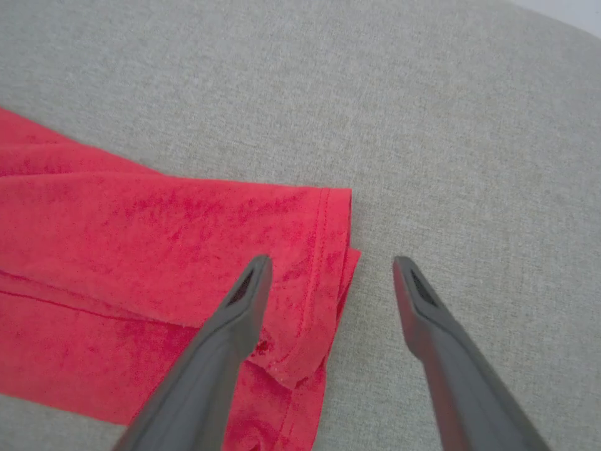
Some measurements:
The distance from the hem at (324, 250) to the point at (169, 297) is 8.3 cm.
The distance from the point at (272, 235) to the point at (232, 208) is 2.7 cm.
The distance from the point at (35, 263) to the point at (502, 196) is 27.5 cm.
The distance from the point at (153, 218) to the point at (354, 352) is 13.1 cm.
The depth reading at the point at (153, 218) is 17.3 cm.
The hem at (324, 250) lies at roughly 16.5 cm from the camera.
